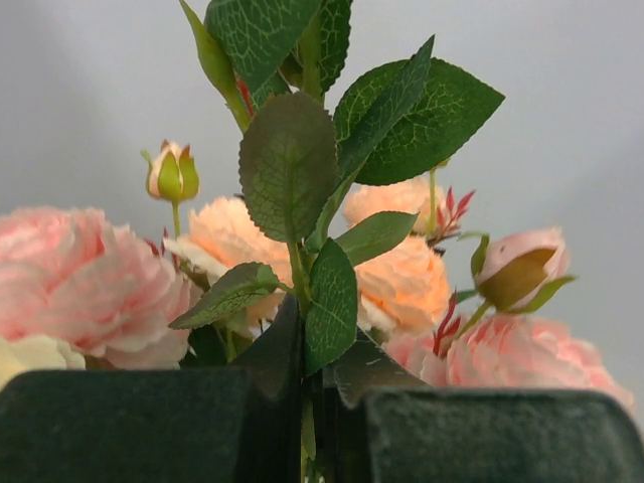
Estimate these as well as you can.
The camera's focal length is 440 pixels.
[request] Report the point-to-point distance between point 502,274 and point 53,261. Answer in mm.
[reply] The vector from point 502,274 to point 53,261 has a length of 138 millimeters.
[request] Report the point-to-point distance between point 6,222 and point 315,250. Answer in mm.
[reply] The vector from point 6,222 to point 315,250 has a length of 108 millimeters.
[request] Report the point-to-point distance between point 556,129 and point 432,295. Answer in mm.
[reply] The vector from point 556,129 to point 432,295 has a length of 345 millimeters.
[request] How far off is point 52,356 from whoever took this picture? Answer in mm.
[reply] From the viewpoint of this photo, point 52,356 is 104 millimeters away.
[request] What is the distance between the camera and point 315,250? Answer in mm.
[reply] Point 315,250 sits 108 millimeters from the camera.
